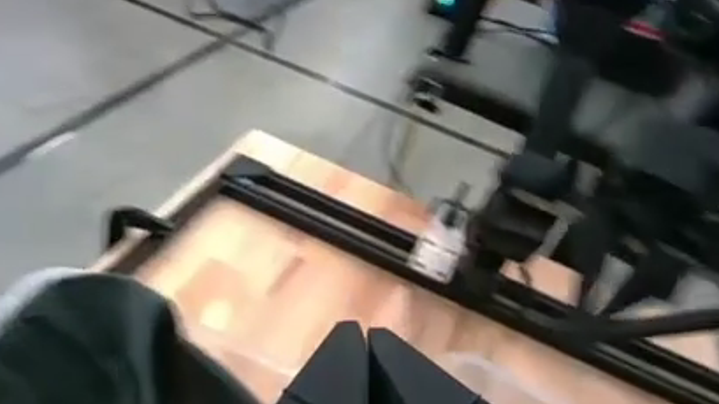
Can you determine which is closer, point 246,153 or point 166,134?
point 246,153

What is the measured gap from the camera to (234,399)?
40.4 cm

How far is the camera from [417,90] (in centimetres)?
98.1

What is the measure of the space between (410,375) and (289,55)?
112.13 inches

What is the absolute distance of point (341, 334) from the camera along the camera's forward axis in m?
0.099

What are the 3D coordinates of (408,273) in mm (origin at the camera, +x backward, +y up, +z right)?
(-744, -94, 63)

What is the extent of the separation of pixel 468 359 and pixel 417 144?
6.204 feet

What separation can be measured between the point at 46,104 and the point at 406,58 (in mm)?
1840

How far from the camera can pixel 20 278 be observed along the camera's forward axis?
55.14 inches

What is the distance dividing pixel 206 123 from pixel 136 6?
3.280 feet

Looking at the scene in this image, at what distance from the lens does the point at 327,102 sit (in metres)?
2.574

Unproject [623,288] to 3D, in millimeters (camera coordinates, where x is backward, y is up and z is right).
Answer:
(-357, -54, 161)

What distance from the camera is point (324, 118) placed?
8.101 feet

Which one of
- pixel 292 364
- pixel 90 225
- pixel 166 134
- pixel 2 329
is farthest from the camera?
pixel 166 134

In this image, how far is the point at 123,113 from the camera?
207.4 centimetres

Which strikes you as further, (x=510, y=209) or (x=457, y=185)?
(x=457, y=185)

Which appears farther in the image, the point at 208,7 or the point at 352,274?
the point at 208,7

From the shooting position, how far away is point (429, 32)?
352.6 centimetres

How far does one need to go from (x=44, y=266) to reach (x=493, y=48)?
1228 mm

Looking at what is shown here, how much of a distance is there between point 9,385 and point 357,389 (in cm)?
38.7

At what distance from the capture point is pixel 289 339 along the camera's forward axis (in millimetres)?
629

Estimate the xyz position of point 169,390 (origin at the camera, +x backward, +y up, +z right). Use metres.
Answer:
(-0.386, -0.134, -0.135)

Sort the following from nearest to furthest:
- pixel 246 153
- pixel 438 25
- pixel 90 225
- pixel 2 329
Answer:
pixel 2 329 < pixel 246 153 < pixel 90 225 < pixel 438 25
